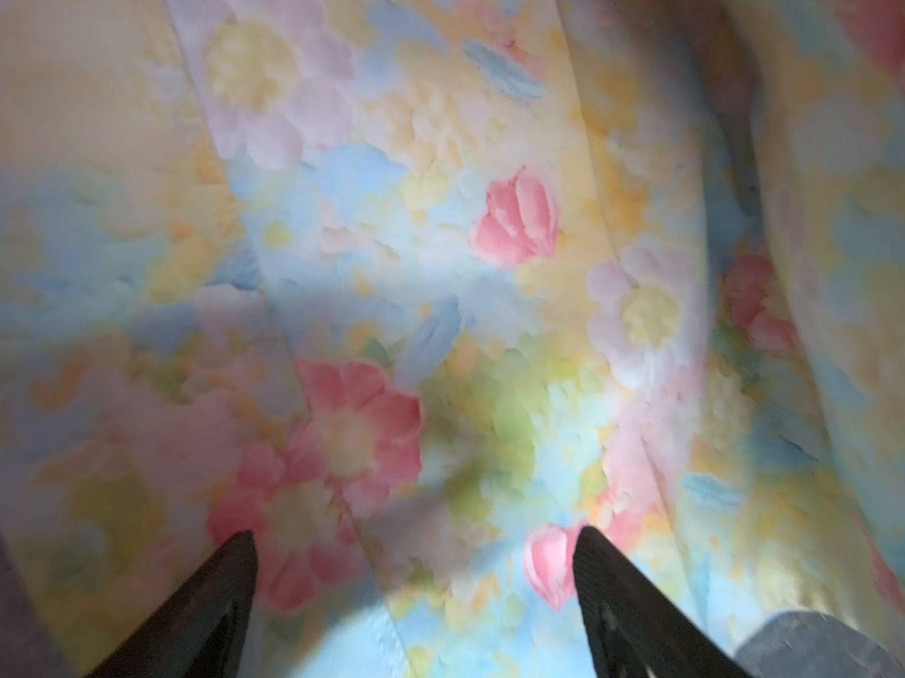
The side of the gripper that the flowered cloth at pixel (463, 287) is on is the right.
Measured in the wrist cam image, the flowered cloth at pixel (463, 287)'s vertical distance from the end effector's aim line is 45 millimeters up.
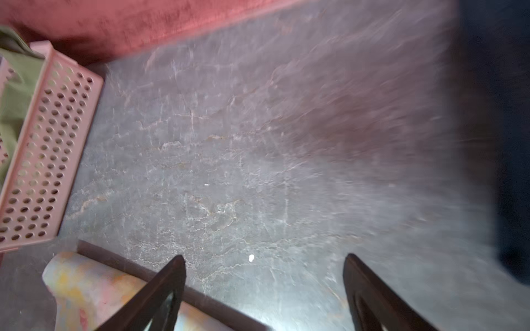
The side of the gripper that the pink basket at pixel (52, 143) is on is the left.
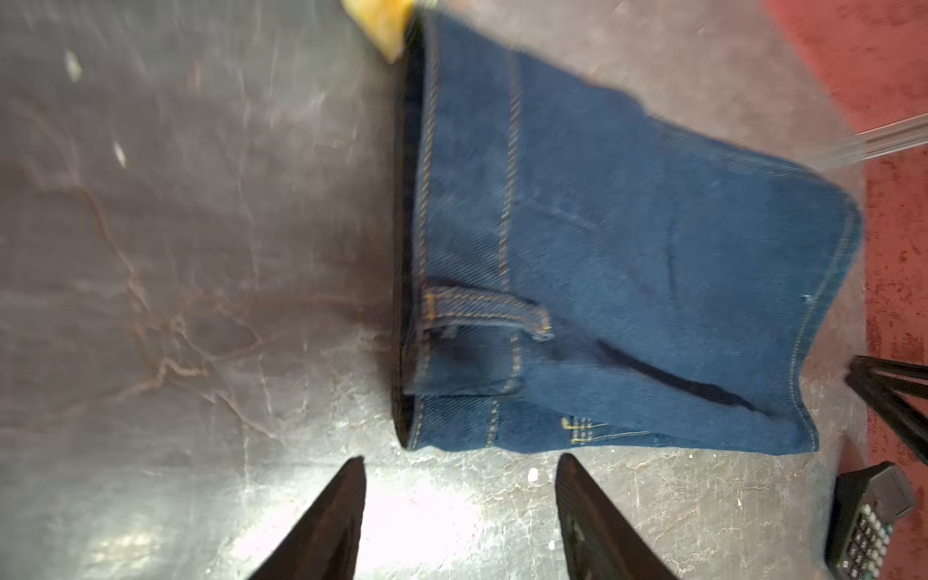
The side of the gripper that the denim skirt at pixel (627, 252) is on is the right.
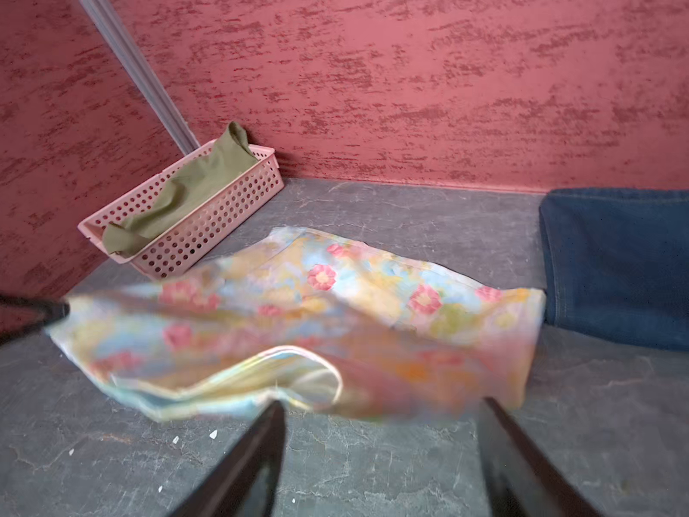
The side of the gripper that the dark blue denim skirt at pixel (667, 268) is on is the right.
